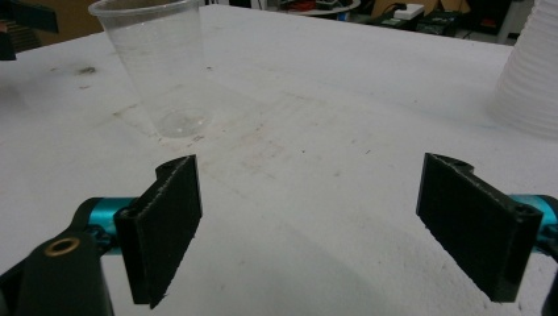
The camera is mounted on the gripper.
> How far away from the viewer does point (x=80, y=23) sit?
That's 148 centimeters.
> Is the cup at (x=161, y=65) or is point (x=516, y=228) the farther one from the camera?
I think the cup at (x=161, y=65).
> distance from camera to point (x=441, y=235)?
Point (x=441, y=235) sits about 9 centimeters away.
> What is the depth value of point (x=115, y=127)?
That's 24 centimeters.
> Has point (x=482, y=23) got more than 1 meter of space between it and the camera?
yes
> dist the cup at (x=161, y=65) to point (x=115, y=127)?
Roughly 9 centimeters in a straight line.
